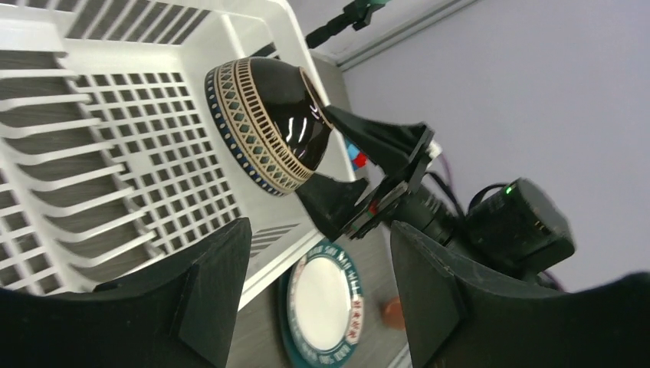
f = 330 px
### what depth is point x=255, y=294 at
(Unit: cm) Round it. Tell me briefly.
Depth: 29 centimetres.

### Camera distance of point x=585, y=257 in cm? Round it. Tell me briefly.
Depth: 63 centimetres.

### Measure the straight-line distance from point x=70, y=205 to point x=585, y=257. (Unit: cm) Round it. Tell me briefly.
Looks like 82 centimetres.

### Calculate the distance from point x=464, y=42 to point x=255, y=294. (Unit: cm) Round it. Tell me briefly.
Estimated: 71 centimetres.

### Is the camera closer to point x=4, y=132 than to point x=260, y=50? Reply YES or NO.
YES.

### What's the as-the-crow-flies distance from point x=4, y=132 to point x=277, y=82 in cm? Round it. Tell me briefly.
Just about 25 centimetres.

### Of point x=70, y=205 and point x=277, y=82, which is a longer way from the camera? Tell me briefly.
Point x=70, y=205 is further away.

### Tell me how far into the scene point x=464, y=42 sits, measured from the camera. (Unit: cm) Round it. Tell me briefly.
Looks like 73 centimetres.

